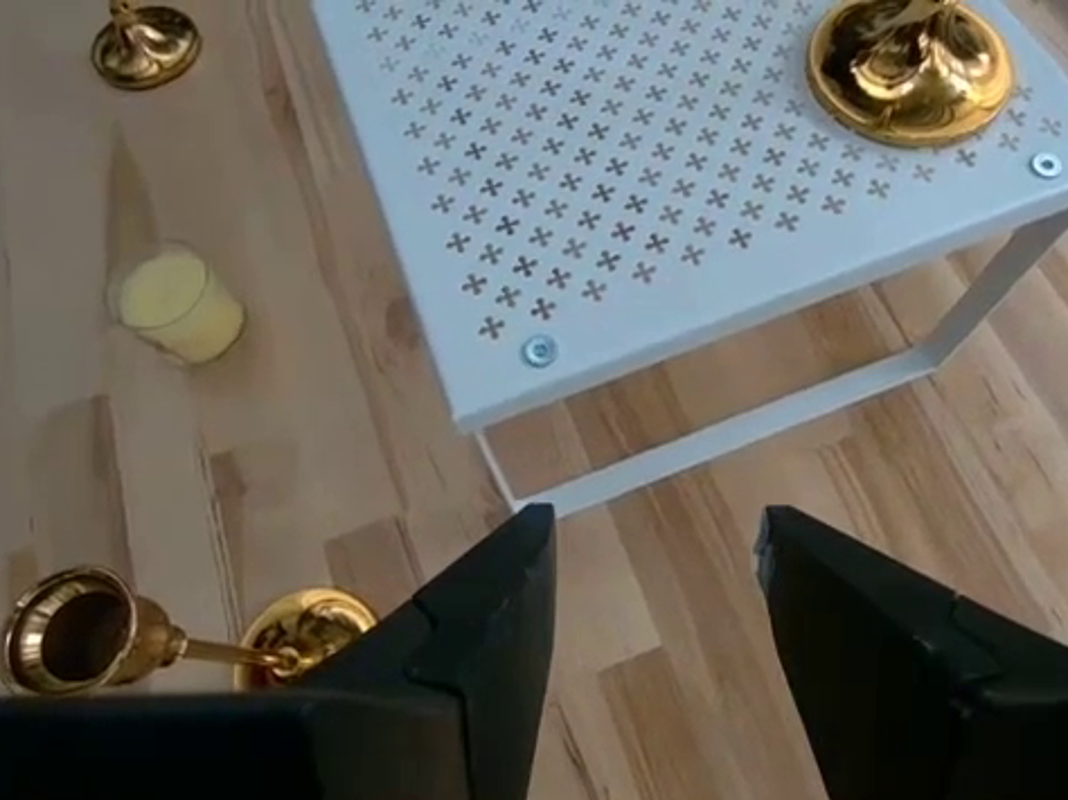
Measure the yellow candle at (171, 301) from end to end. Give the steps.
Actual size ~ 5.7 cm
Edges: (138, 268), (222, 352)
Size in the image = sqrt((222 - 138)**2 + (352 - 268)**2) = 119 px
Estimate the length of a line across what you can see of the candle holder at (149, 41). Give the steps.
Actual size ~ 6.6 cm
Edges: (95, 39), (197, 57)
Size in the image = sqrt((197 - 95)**2 + (57 - 39)**2) = 104 px
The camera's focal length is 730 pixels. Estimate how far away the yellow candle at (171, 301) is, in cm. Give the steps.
Depth = focal length * actual size / size in the image = 730 * 5.7 / 119 = 35.0 cm
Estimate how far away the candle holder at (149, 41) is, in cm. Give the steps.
Depth = focal length * actual size / size in the image = 730 * 6.6 / 104 = 46.3 cm
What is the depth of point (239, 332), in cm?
39.2
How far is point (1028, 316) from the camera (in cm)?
38.3
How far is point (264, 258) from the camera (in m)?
0.412
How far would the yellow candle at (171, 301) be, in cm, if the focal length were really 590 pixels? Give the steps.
Depth = focal length * actual size / size in the image = 590 * 5.7 / 119 = 28.3 cm
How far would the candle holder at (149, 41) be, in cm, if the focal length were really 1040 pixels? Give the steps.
Depth = focal length * actual size / size in the image = 1040 * 6.6 / 104 = 66.0 cm
